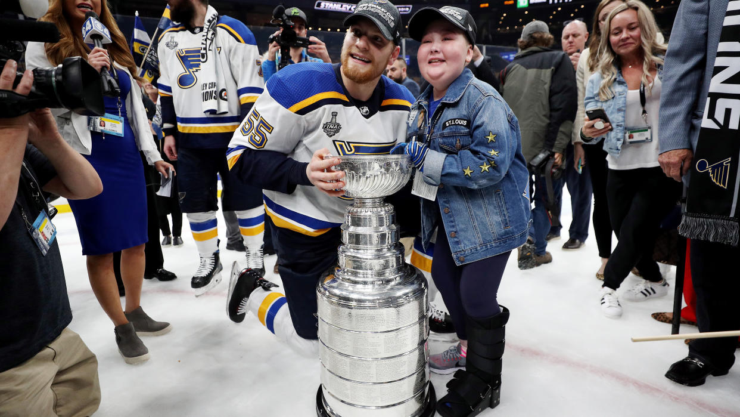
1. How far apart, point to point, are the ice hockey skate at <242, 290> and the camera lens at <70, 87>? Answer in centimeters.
122.5
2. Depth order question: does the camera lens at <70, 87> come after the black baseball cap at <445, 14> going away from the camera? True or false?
false
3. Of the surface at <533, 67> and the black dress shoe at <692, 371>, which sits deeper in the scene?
surface at <533, 67>
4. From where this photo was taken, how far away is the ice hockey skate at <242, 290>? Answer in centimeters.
220.3
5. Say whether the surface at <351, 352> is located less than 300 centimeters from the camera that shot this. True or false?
true
